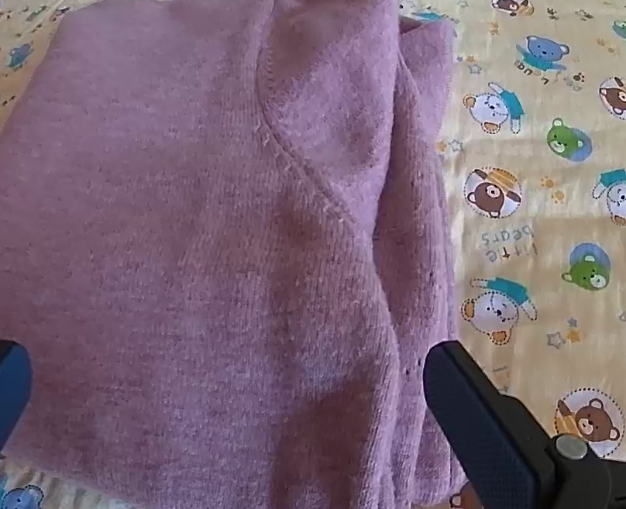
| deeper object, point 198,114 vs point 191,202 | Point 198,114. |
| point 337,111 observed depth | 20.8 centimetres. |
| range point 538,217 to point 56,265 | 22.4 centimetres. |
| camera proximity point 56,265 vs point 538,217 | Point 56,265. |
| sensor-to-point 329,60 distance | 20.7 centimetres. |
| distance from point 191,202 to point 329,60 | 9.2 centimetres. |
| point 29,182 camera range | 18.6 centimetres. |
